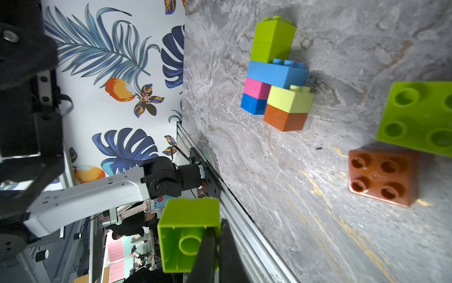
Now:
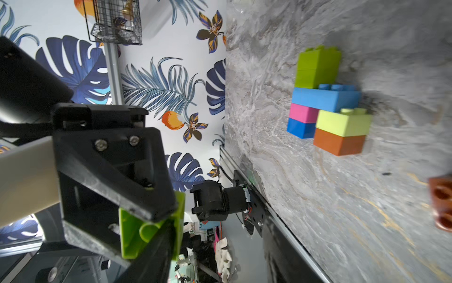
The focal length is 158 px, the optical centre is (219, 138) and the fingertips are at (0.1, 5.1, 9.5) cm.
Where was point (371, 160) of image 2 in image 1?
[309, 136]
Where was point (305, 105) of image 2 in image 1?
[259, 80]
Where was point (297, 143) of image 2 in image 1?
[250, 120]
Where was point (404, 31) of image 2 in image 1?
[349, 11]
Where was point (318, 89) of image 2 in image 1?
[272, 63]
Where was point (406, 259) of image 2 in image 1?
[324, 218]
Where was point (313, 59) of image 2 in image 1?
[270, 31]
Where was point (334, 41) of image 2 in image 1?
[290, 16]
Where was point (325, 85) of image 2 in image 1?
[279, 60]
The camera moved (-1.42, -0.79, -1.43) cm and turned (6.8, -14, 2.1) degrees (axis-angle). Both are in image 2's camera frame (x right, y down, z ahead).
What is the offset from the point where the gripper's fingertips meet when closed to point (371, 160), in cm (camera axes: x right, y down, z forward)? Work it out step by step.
In image 1: (309, 136)
Lens distortion: small
Without the rotation = (309, 136) rotated by (-6.8, 14, -2.1) degrees = (371, 152)
Disparity in y = 152 - 160 = -8 px, too small to triangulate
Depth ≈ 15.6 cm
Right of the camera ≈ 15.1 cm
Down from the camera ≈ 2.0 cm
Offset = (right, down, depth) - fingertips = (15.1, 2.0, 15.6) - (0.1, 5.1, 9.5) = (15.0, -3.1, 6.1) cm
Between the fingers? no
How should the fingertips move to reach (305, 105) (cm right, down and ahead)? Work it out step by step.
In image 1: (259, 80)
Lens distortion: small, but non-square pixels can throw off triangulation
Depth ≈ 19.4 cm
Right of the camera ≈ 10.6 cm
Down from the camera ≈ -3.7 cm
Offset = (right, down, depth) - fingertips = (10.6, -3.7, 19.4) - (0.1, 5.1, 9.5) = (10.5, -8.8, 9.9) cm
Between the fingers? no
